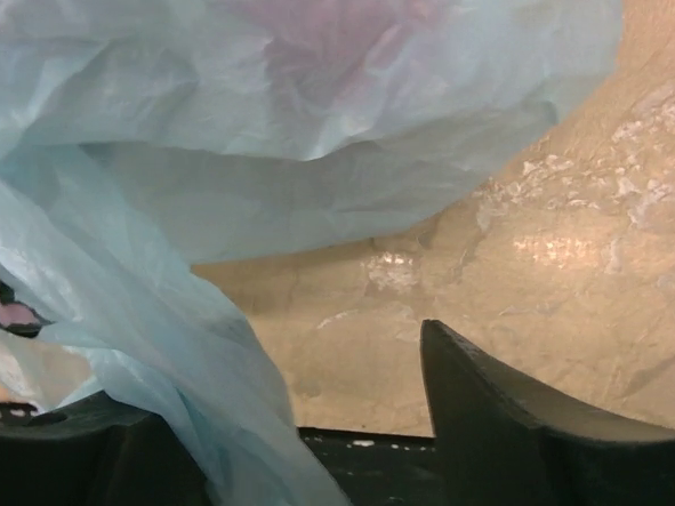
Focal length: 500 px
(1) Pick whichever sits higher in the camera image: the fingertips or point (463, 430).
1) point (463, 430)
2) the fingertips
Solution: 2)
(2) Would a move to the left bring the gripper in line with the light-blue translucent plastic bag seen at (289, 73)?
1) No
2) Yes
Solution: 2)
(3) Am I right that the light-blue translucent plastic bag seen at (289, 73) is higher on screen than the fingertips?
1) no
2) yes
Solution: 2)
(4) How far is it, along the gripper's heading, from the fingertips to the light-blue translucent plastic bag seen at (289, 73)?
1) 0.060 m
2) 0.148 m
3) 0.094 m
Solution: 3)
